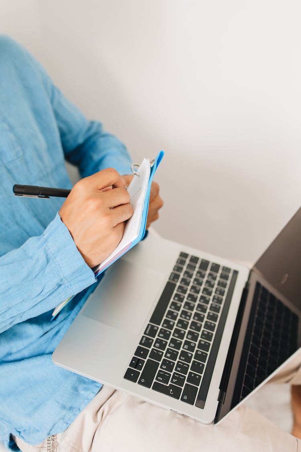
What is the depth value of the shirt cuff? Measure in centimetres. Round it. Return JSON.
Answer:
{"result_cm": 59}
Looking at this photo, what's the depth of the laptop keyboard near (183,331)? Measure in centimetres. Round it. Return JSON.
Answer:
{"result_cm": 70}
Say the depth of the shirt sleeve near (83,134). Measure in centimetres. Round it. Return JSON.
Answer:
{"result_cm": 89}
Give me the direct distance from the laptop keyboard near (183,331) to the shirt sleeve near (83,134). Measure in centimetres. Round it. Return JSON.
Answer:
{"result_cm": 41}
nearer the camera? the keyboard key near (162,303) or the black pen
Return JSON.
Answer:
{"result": "black pen"}
